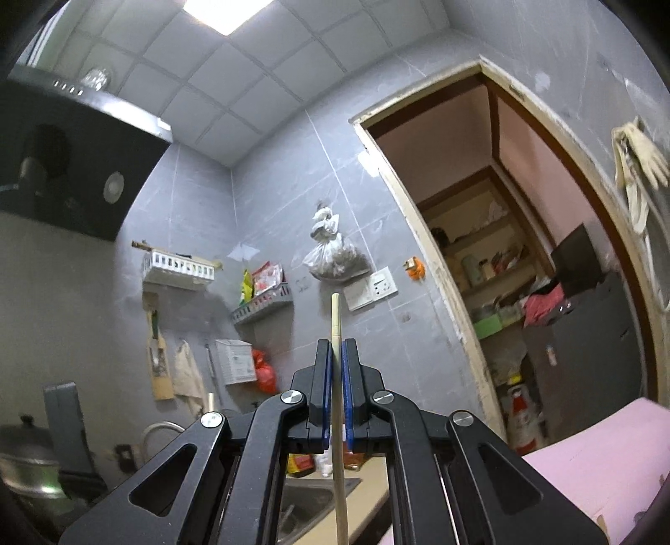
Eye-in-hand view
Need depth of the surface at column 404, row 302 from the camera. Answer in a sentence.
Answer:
Relative to the camera, the surface at column 404, row 302 sits at a depth of 76.6 centimetres.
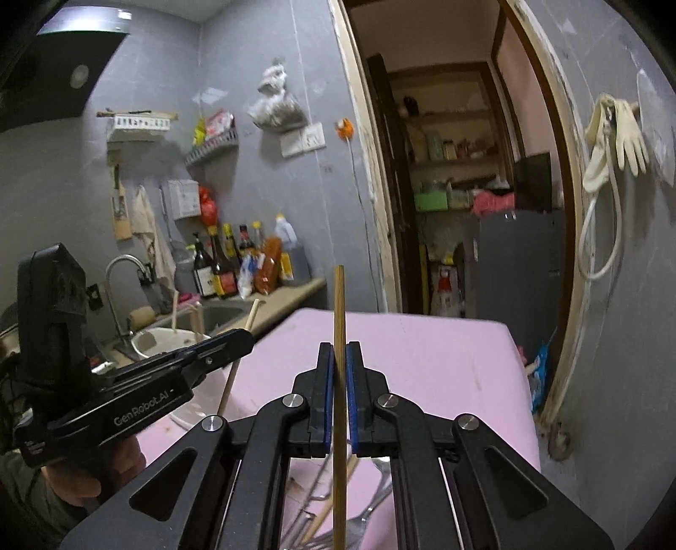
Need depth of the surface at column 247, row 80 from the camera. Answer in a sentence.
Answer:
Relative to the camera, the surface at column 247, row 80 sits at a depth of 81.1 centimetres.
